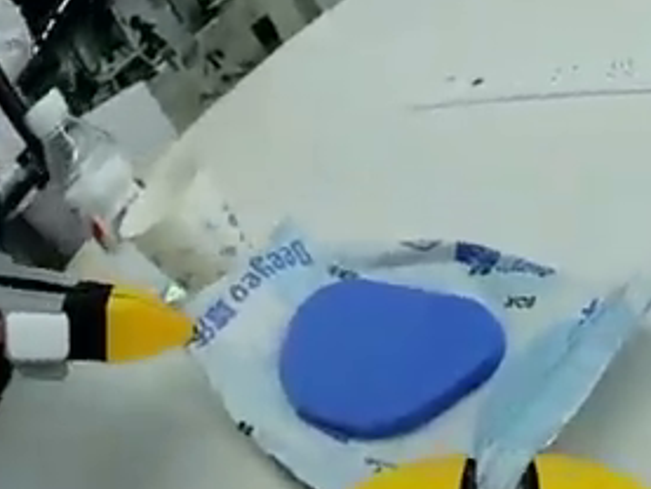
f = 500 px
### closest to cam between the surface at (633, 469) and the cup near (193, 226)?
Comparing the surface at (633, 469) with the cup near (193, 226), the nearer to the camera is the surface at (633, 469).

### I wonder if the surface at (153, 344) is further away from the camera than the surface at (626, 386).
Yes.

### I need to know: is the surface at (475, 177) over 0.12 metres from the camera?
Yes.

### distance from camera to the surface at (269, 386) in meters? Roughly is fine.
The picture puts the surface at (269, 386) at a depth of 0.23 metres.

